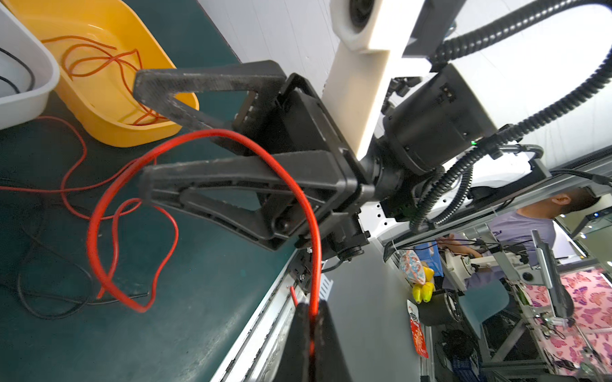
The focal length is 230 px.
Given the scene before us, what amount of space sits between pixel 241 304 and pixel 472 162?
0.357 m

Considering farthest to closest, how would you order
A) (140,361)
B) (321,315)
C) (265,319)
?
(265,319) → (140,361) → (321,315)

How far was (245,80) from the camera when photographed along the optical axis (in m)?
0.129

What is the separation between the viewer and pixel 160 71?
10.8cm

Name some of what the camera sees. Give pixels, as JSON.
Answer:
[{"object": "thin black cable", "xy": [50, 317]}]

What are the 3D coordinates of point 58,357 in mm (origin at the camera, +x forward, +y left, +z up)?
(221, 238, -150)

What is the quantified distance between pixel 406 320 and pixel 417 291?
0.118 m

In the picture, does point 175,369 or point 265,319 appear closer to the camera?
point 175,369

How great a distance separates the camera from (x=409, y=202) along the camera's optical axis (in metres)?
0.225

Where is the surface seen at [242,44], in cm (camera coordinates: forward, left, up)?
(72.0, 20.4, 43.6)

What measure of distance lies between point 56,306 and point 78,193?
0.401 ft

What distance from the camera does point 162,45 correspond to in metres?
0.489

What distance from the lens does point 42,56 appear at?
26.2cm

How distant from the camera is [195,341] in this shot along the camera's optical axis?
0.305 meters

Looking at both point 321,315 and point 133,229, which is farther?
point 133,229

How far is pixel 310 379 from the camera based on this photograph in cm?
6.6

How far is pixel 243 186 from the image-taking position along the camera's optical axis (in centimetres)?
9.9

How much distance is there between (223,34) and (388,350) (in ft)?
3.245
